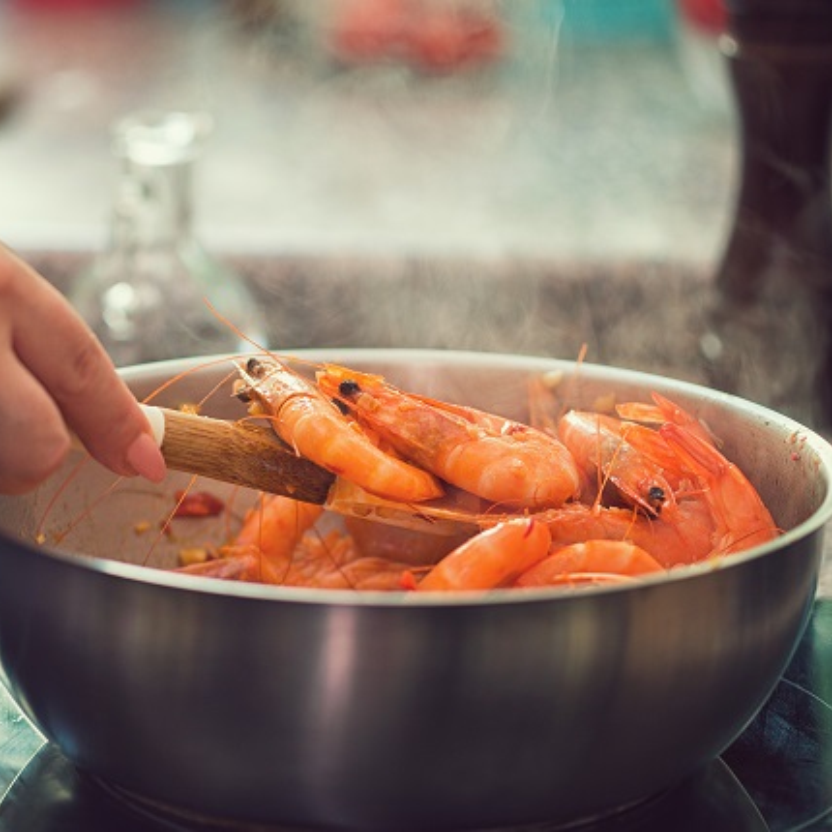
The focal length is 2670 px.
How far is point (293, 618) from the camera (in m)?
0.678
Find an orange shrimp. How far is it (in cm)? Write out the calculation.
Location: (459, 442)
Opposite edges: (318, 380), (577, 492)
Span in pixels = sqrt((577 - 318)^2 + (492 - 380)^2) = 282 px
Physical span ≈ 8.7 cm
Depth = focal length * physical span / span in pixels = 2670 * 8.7 / 282 = 82.4 cm
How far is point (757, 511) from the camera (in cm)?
79.7
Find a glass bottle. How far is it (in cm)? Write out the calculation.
Location: (163, 256)
Opposite edges: (146, 113), (173, 356)
Span in pixels = sqrt((173 - 146)^2 + (356 - 113)^2) = 244 px
Physical span ≈ 10.2 cm
Depth = focal length * physical span / span in pixels = 2670 * 10.2 / 244 = 111.6 cm
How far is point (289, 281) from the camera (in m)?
1.323
